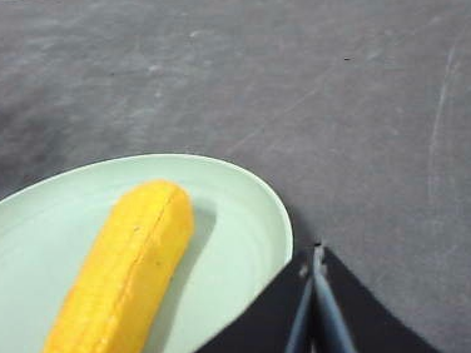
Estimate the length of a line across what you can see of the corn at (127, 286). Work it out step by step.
Real span ≈ 3.9 cm
Edge pixels: (83, 265), (160, 302)
Apparent span = sqrt((160 - 83)^2 + (302 - 265)^2) = 85 px
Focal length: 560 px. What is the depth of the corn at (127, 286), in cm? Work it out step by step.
Distance = focal length * real span / apparent span = 560 * 3.9 / 85 = 25.7 cm
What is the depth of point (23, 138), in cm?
44.8
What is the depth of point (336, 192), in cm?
34.6
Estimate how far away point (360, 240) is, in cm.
30.8
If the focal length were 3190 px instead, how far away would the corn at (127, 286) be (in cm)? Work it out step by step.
Distance = focal length * real span / apparent span = 3190 * 3.9 / 85 = 146.4 cm
